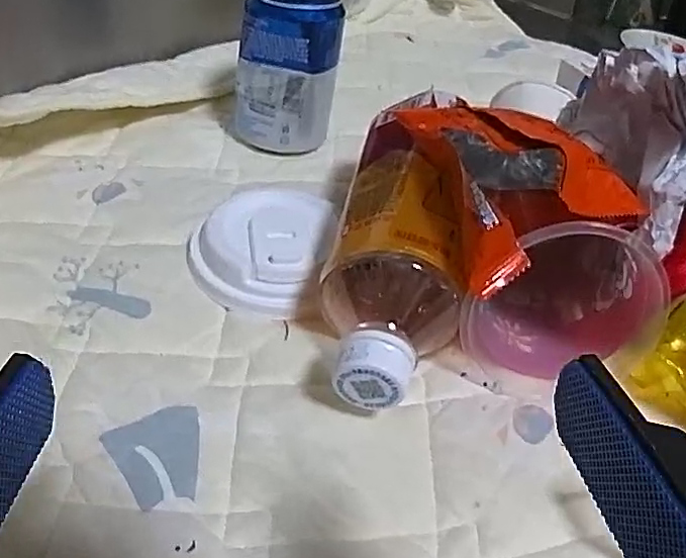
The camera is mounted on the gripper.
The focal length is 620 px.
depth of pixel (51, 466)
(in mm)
216 millimeters.

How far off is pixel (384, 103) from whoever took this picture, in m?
It's roughly 0.49 meters from the lens.

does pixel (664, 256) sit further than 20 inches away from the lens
no

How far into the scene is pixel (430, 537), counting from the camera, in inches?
Approximately 9 inches.

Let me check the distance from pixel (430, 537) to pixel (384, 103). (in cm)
36 centimeters

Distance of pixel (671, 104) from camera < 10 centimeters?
no

